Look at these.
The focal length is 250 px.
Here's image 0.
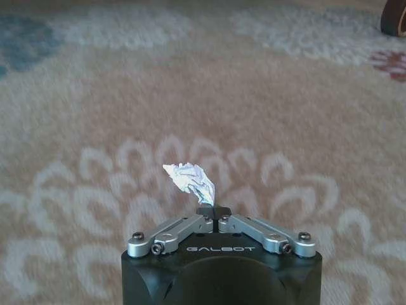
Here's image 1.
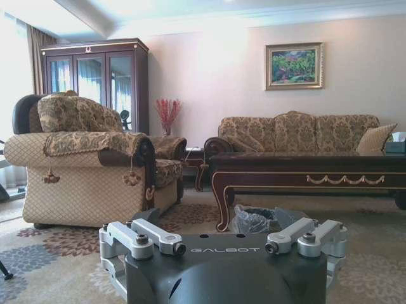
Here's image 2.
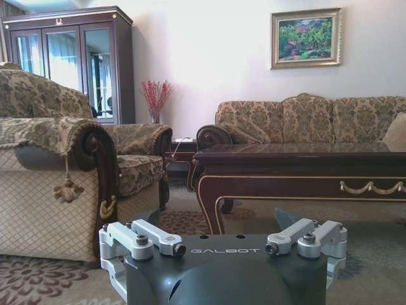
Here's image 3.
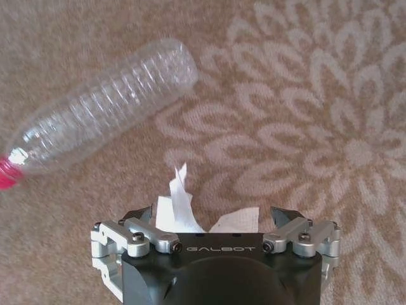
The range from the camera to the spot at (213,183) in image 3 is 27 cm.
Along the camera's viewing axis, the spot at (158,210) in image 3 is 26 cm out.
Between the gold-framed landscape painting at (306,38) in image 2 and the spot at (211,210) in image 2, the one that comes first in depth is the spot at (211,210) in image 2.
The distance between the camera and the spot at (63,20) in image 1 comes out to 339 cm.
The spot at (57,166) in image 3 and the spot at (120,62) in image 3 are 14 cm apart.
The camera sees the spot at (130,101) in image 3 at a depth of 29 cm.
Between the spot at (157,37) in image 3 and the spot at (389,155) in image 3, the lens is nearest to the spot at (389,155) in image 3.
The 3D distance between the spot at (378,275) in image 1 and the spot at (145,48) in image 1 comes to 374 cm.
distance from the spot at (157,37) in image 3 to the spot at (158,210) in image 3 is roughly 21 cm
